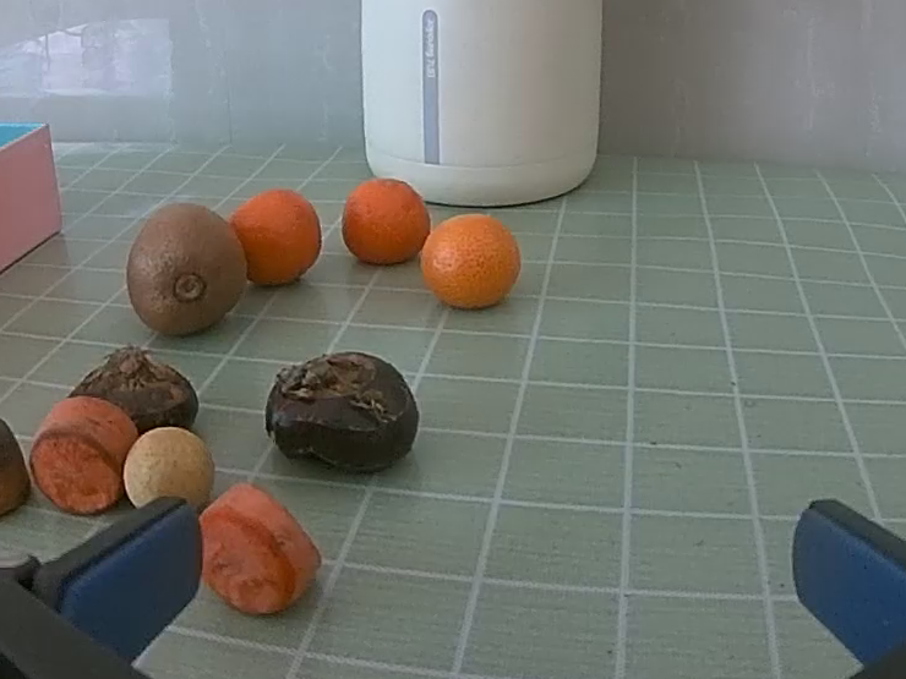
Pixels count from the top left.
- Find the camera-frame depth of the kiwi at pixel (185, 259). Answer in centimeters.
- It's roughly 32.9 cm from the lens.
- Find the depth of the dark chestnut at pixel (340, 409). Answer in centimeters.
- It's roughly 26.0 cm from the lens.
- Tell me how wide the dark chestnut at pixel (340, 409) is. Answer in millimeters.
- 45 mm, roughly.
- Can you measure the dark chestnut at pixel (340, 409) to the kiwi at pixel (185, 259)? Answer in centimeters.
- The distance is about 11.0 cm.
